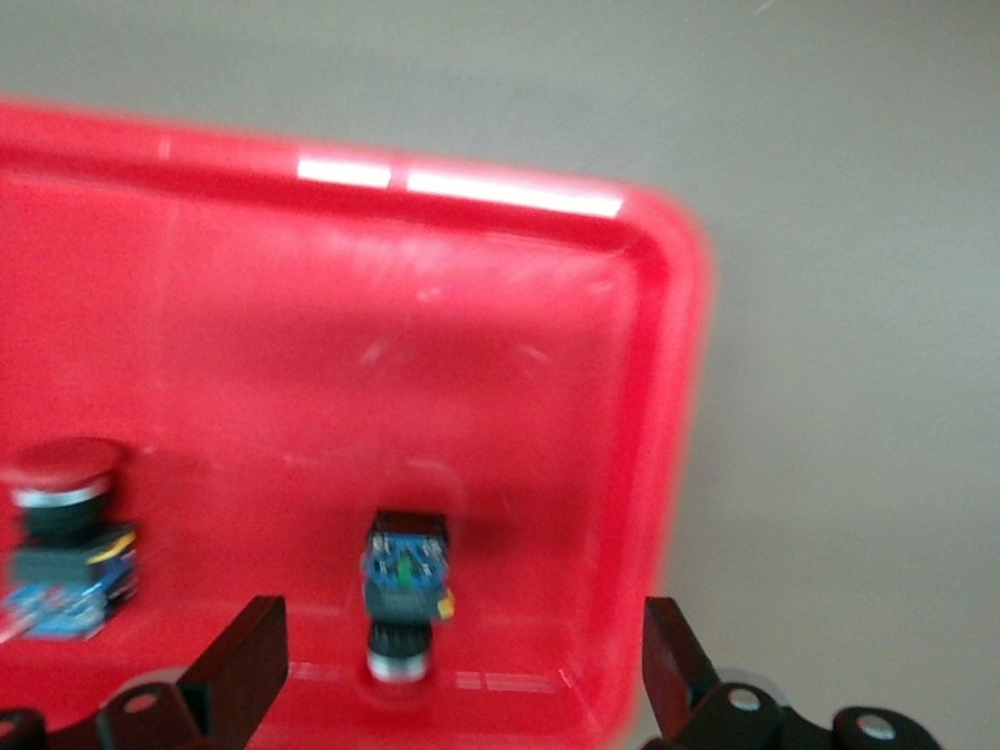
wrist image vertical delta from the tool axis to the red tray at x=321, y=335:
0.074 meters up.
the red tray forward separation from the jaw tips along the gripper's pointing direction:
0.109 meters.
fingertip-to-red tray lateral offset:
0.071 meters left.
